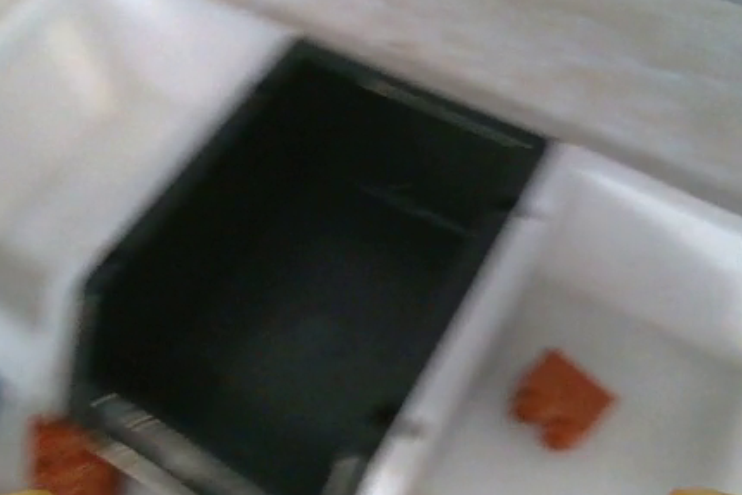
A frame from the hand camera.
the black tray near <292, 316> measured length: 18 cm.
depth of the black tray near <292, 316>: 31 cm.
